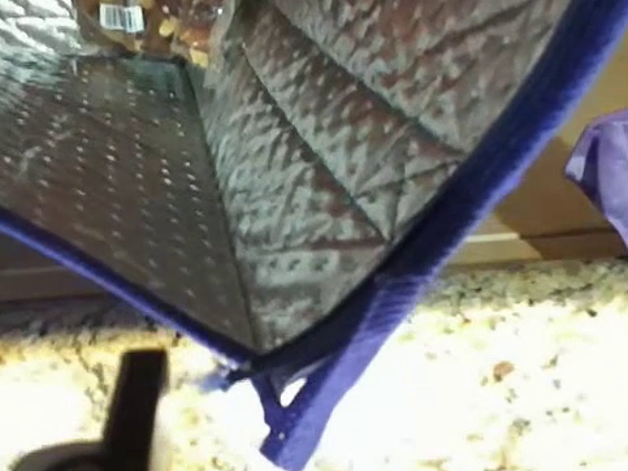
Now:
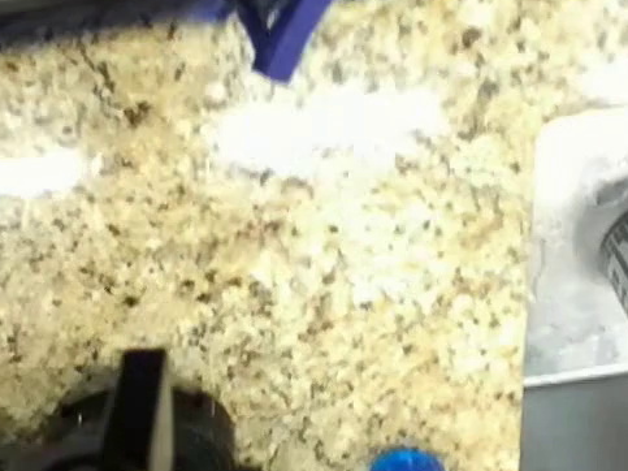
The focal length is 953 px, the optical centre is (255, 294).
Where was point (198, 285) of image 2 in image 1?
out of view
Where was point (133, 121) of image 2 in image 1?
hidden
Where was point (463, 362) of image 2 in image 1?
out of view
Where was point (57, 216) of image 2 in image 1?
out of view
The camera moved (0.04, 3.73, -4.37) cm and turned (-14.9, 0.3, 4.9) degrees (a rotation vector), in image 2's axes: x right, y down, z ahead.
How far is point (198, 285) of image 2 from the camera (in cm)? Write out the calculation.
In image 1: out of view, so can't triangulate
Estimated depth ~ 53.5 cm
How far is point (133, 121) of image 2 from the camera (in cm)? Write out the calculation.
In image 1: hidden, so can't triangulate
Estimated depth ~ 45.9 cm
